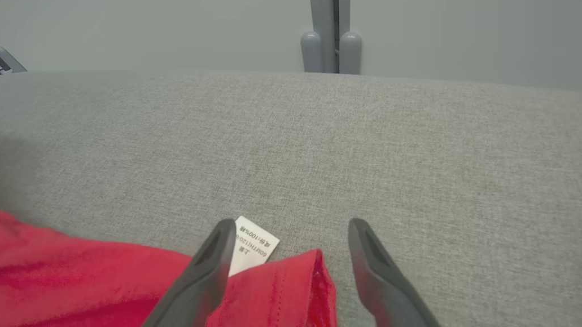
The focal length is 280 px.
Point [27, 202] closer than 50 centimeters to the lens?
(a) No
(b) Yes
(b)

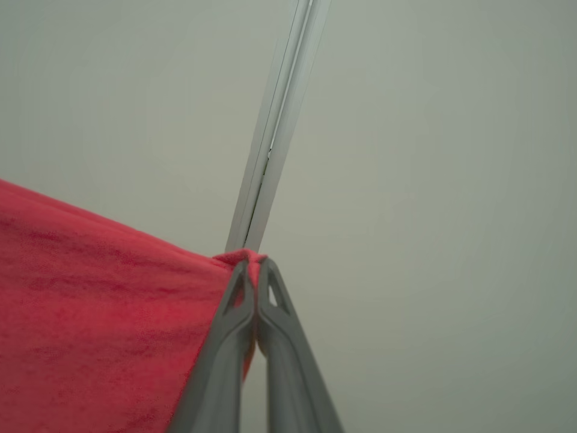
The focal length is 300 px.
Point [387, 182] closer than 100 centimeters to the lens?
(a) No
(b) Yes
(b)

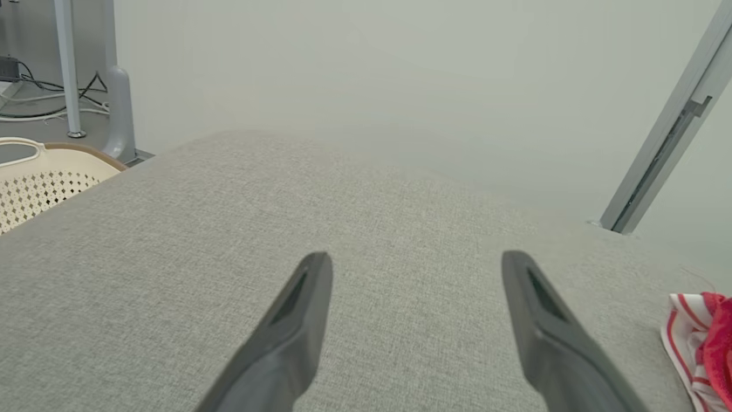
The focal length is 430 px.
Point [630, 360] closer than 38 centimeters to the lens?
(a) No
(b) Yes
(b)

